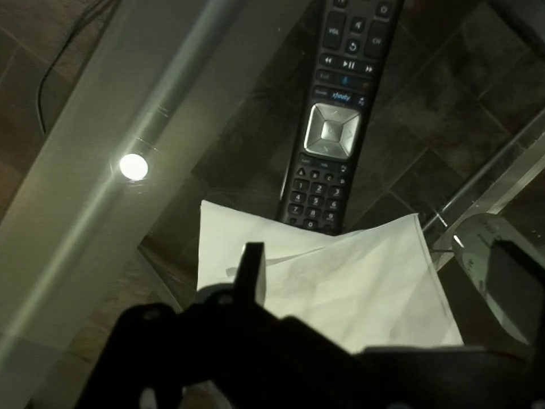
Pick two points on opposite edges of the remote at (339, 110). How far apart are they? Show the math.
Actual size ≈ 4.4 cm
Endpoints: (305, 101), (369, 119)
Size in pixels = √((369 - 305)² + (119 - 101)²) = 66 px
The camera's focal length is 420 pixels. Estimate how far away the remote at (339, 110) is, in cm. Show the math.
Depth = focal length × actual size / size in pixels = 420 × 4.4 / 66 = 28.0 cm
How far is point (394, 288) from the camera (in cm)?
34.9
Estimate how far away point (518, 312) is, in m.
0.139
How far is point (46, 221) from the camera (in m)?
0.335
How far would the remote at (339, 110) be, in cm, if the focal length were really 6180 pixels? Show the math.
Depth = focal length × actual size / size in pixels = 6180 × 4.4 / 66 = 412.0 cm
